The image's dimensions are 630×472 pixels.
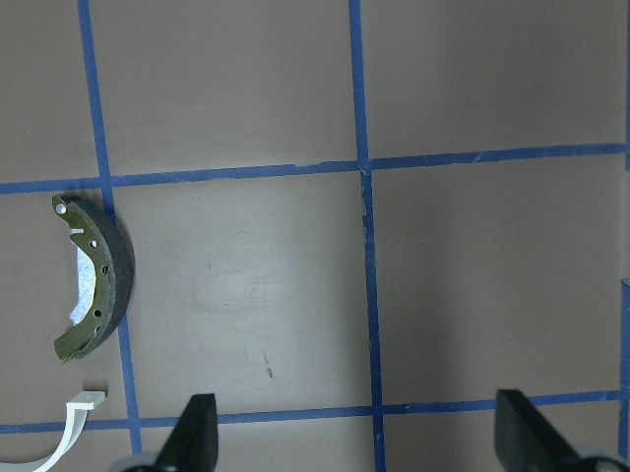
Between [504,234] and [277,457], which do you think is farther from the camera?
[277,457]

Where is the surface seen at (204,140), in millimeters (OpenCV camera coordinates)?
(-104, -90, 418)

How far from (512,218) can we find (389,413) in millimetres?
222

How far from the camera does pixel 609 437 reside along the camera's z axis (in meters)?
0.449

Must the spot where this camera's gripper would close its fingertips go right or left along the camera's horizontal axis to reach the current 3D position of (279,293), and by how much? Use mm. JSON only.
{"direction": "left", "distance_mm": 49}

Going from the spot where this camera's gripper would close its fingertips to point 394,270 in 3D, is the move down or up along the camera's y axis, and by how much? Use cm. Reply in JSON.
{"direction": "up", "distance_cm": 2.6}

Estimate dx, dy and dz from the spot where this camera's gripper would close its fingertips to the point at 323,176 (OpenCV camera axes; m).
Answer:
(-0.007, -0.114, 0.260)

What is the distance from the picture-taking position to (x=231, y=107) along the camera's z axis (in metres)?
0.414

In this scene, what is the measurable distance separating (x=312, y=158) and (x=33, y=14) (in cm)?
28.0

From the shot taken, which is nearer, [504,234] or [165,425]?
[504,234]

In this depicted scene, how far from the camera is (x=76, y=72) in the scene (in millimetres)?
412

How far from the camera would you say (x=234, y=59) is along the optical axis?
0.409m

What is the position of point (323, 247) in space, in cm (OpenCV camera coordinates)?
(0.5, 0.9, 42.9)

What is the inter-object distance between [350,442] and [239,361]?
13.8 cm

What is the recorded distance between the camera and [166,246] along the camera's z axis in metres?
0.431

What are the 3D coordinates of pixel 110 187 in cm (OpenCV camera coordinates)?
(-19.2, -4.7, 42.5)

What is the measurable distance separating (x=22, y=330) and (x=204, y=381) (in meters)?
0.184

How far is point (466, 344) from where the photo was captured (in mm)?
439

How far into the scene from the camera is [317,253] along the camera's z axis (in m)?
0.430

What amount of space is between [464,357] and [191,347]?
0.866 feet

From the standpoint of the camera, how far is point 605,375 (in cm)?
44.1

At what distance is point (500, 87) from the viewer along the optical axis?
0.409 m

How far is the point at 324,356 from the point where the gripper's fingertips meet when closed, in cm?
28.8

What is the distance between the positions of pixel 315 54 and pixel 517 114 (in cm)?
18.9
